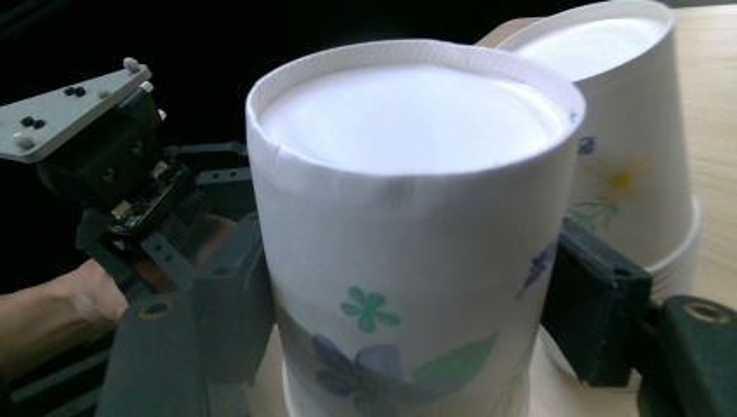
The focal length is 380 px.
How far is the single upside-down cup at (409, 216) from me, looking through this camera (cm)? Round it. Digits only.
5
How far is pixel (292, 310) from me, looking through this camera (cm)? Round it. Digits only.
7
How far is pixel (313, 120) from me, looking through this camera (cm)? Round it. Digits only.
7
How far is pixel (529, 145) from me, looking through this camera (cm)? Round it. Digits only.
6
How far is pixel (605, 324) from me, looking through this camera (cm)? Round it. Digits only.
7
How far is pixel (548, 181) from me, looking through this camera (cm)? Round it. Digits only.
6
